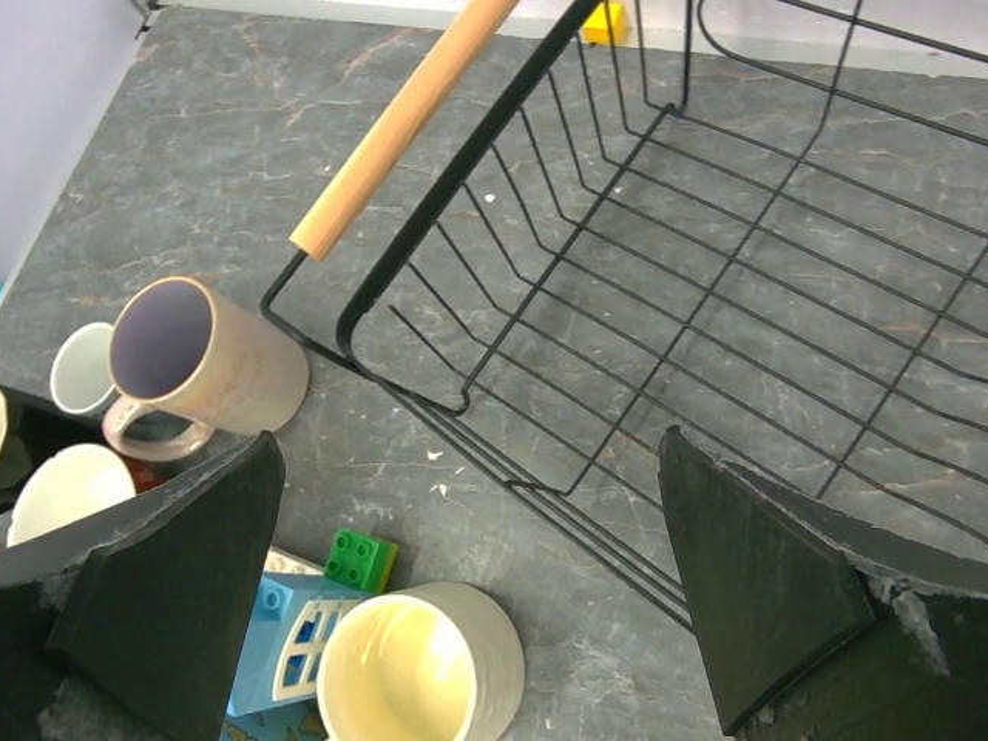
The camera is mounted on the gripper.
If a gradient fades the image to black at its bottom edge, which of the pale yellow cup at [422, 663] or the wooden handle at [431, 84] would be dimmed more?
Answer: the pale yellow cup
If a horizontal line sweeps down the photo from its top edge, which would it touch first, the wooden handle at [431, 84] or the pale yellow cup at [422, 663]?
Answer: the wooden handle
